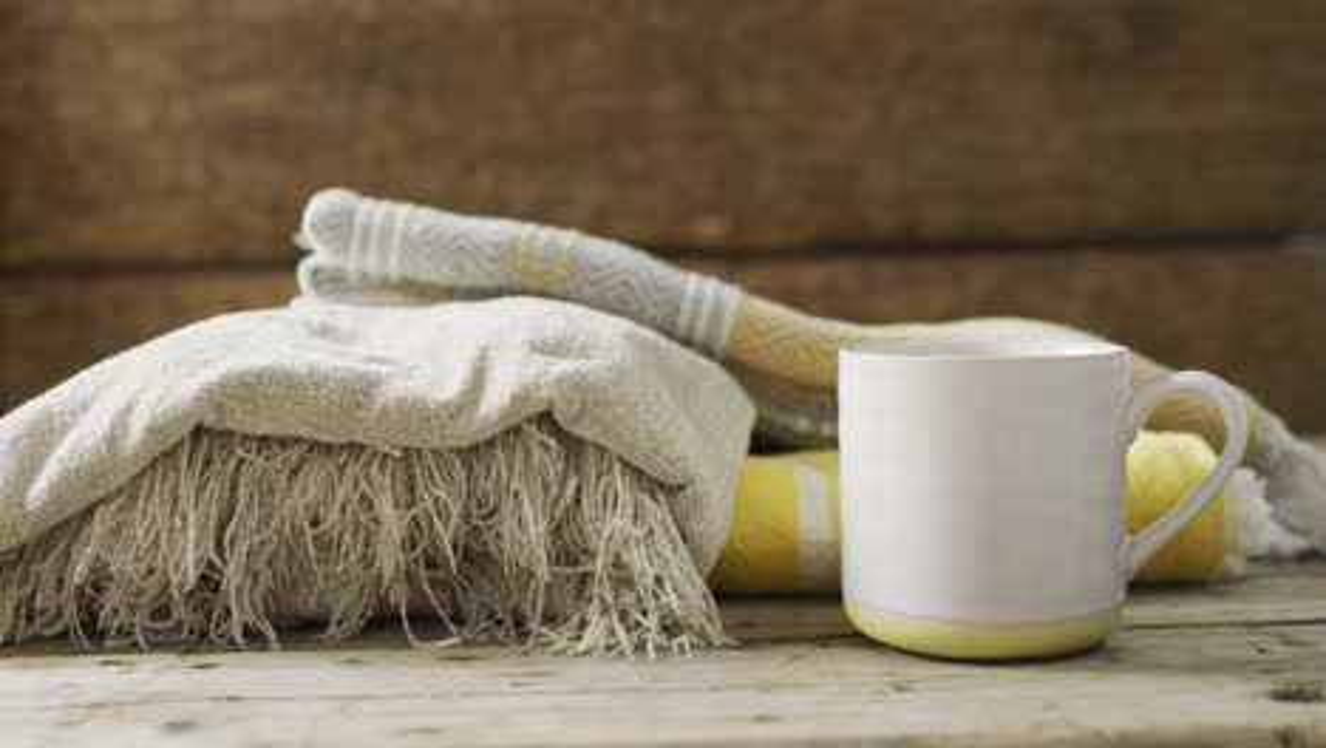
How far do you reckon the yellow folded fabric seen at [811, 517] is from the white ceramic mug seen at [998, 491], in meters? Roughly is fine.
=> They're about 0.11 m apart.
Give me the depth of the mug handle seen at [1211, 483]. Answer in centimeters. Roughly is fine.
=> 59 cm.
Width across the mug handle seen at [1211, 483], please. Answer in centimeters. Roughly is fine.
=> Around 4 cm, I'd say.
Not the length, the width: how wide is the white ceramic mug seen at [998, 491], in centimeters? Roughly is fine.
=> Maybe 10 cm.
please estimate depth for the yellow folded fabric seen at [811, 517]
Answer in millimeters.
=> It's about 669 mm away.
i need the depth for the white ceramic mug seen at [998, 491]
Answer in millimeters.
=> Roughly 571 mm.
